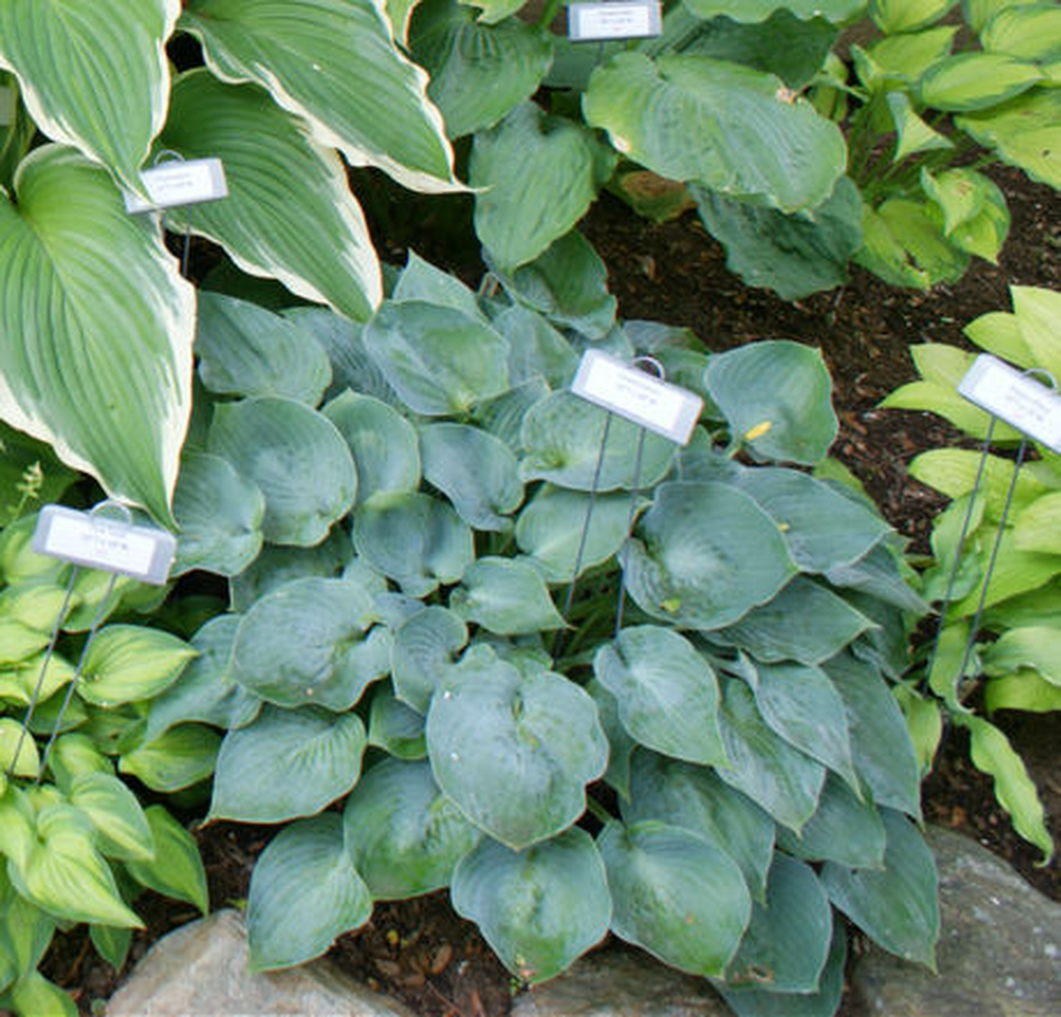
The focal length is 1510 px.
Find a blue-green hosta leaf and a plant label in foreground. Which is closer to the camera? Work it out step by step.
Blue-green hosta leaf: pixel (718, 127), depth ≈ 121.3 cm
Plant label in foreground: pixel (104, 545), depth ≈ 91.1 cm
Depths: 91.1 < 121.3
Closer to the camera: plant label in foreground
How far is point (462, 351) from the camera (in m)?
1.13
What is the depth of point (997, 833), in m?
1.18
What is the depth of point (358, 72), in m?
1.14
